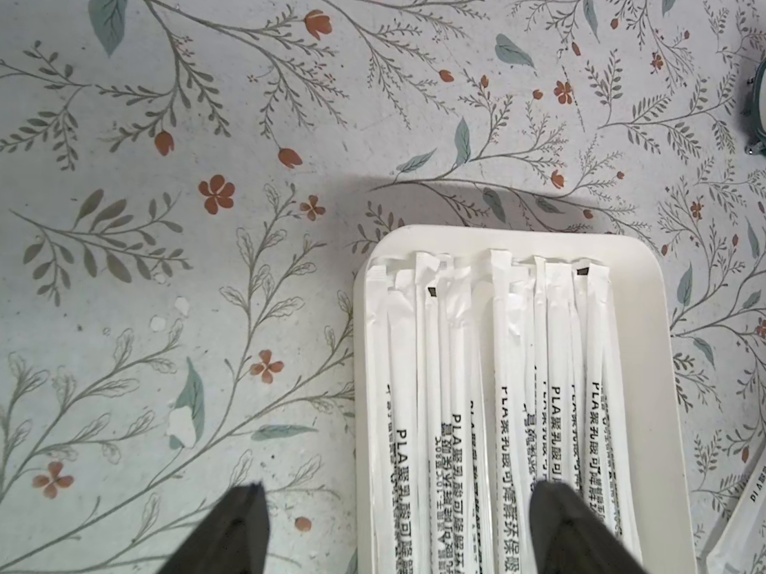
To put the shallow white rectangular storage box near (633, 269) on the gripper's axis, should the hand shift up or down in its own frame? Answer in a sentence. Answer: To aim directly at the shallow white rectangular storage box near (633, 269), the end effector must shift, in its own frame, down.
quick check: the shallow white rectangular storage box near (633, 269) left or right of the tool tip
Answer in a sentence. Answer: Relative to my fingers, the shallow white rectangular storage box is on my right.
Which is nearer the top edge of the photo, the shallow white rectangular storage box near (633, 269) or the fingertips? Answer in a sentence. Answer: The shallow white rectangular storage box near (633, 269) is closer to the top edge than the fingertips.
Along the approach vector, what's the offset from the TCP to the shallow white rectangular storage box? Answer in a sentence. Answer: The forward offset of the shallow white rectangular storage box from the gripper's fingertips along the approach axis is 7.1 inches.
